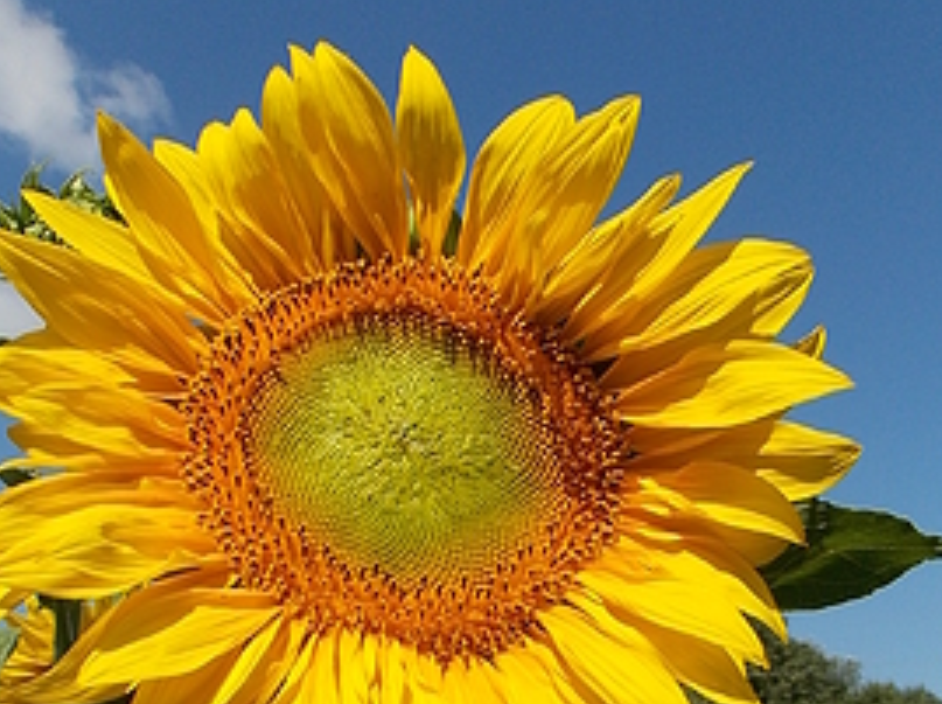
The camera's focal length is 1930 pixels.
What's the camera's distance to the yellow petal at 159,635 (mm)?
527
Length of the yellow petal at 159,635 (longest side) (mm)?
69
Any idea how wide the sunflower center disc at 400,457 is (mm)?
130
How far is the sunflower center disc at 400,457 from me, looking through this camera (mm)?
564
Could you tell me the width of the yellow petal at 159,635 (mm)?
25
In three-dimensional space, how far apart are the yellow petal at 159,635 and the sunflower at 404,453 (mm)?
93
